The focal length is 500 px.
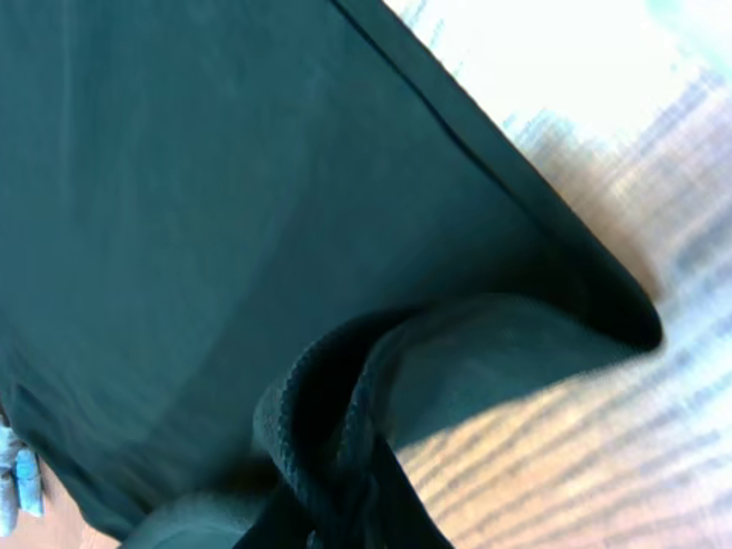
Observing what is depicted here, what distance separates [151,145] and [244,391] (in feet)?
0.433

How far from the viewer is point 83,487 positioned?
0.517m

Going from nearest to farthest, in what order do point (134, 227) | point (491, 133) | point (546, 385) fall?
point (491, 133) → point (546, 385) → point (134, 227)

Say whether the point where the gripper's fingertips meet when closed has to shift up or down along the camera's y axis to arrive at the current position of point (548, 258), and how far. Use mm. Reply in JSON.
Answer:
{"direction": "up", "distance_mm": 39}

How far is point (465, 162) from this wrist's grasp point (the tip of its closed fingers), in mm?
87

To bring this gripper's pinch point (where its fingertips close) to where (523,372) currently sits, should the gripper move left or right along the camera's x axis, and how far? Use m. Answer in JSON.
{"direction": "right", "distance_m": 0.053}

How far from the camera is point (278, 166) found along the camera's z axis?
6.93 inches

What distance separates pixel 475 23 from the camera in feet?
0.409

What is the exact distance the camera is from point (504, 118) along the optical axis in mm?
132

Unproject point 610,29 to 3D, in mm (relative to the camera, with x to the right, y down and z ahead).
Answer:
(54, -54, 111)

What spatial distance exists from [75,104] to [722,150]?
0.814ft

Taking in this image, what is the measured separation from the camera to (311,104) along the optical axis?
158 mm

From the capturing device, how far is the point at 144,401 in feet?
1.121

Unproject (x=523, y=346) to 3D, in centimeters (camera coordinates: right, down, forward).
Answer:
(4.7, 2.2, 14.9)

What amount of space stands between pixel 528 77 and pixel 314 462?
4.09 inches

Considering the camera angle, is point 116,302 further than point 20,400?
No

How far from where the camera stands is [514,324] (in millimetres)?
146

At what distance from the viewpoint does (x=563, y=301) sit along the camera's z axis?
0.472ft

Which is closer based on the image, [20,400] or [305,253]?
[305,253]

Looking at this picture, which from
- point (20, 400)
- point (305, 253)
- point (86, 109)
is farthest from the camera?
point (20, 400)

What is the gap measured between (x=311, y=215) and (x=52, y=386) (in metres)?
0.396

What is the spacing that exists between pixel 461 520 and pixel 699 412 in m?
0.117

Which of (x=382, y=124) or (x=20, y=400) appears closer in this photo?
(x=382, y=124)

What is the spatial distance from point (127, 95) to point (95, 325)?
0.606ft

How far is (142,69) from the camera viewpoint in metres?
0.191

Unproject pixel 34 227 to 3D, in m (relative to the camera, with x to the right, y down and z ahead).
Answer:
(-0.216, -0.030, 0.311)

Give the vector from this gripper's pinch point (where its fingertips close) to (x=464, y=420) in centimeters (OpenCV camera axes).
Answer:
(3.9, 1.7, 8.3)
